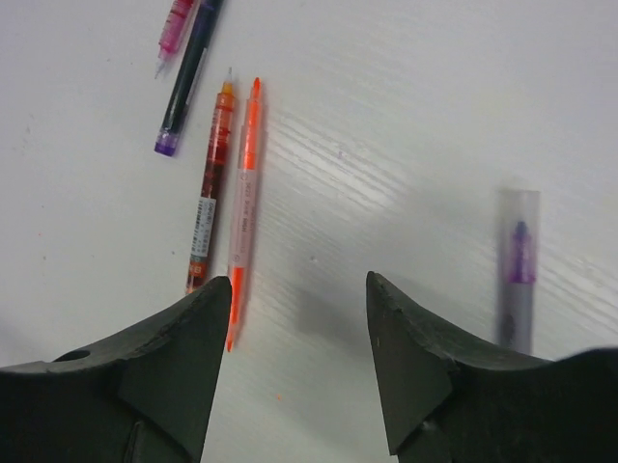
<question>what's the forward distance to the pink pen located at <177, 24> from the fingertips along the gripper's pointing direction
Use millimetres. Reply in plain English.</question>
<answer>Looking down the gripper's axis, the fingertips are behind the pink pen located at <177, 24> by 125 mm.</answer>
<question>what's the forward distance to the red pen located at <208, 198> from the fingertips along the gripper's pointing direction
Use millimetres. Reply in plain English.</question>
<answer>Looking down the gripper's axis, the fingertips are behind the red pen located at <208, 198> by 55 mm.</answer>
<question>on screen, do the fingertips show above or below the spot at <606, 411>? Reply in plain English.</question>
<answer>The fingertips appear above the spot at <606, 411> in the shot.</answer>
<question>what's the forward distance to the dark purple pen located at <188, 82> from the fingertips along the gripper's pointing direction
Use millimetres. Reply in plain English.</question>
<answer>Looking down the gripper's axis, the fingertips are behind the dark purple pen located at <188, 82> by 100 mm.</answer>
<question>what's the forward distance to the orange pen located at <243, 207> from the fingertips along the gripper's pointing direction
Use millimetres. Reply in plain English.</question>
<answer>Looking down the gripper's axis, the fingertips are behind the orange pen located at <243, 207> by 51 mm.</answer>
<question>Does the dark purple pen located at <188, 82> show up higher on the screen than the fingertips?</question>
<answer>Yes.</answer>
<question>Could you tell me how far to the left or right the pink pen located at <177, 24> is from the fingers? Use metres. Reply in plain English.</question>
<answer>Measured sideways from the fingers, the position of the pink pen located at <177, 24> is 0.062 m left.</answer>
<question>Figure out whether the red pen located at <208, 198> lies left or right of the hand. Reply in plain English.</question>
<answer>To center on the red pen located at <208, 198>, the arm must translate left.</answer>
